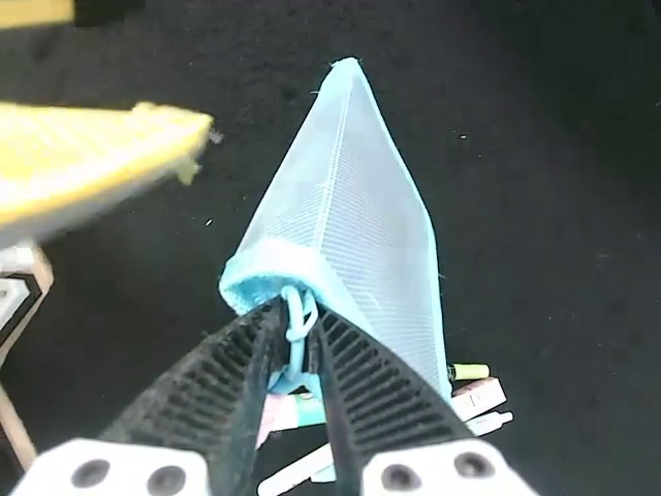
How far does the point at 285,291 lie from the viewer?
131 millimetres

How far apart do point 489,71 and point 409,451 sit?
325 millimetres

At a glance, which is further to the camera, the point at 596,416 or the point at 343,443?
the point at 596,416

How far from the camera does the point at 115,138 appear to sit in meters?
0.084

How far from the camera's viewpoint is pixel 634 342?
0.355 m

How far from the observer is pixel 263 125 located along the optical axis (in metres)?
0.308

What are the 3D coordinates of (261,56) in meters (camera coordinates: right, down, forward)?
(-0.042, -0.123, 0.311)

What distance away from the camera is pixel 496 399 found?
30.1 centimetres

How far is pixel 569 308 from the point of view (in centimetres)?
34.6

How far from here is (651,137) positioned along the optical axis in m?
0.367

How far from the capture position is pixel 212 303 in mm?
298

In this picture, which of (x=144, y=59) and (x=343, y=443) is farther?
(x=144, y=59)

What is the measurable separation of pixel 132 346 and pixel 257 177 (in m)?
0.131

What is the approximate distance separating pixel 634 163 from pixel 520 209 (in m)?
0.105

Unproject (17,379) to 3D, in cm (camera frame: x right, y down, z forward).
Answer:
(-18.0, 8.0, 27.4)

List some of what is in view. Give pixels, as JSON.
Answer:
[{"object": "light blue mesh pouch", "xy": [347, 221]}]

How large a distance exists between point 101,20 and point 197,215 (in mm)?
134

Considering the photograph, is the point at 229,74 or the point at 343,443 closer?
the point at 343,443
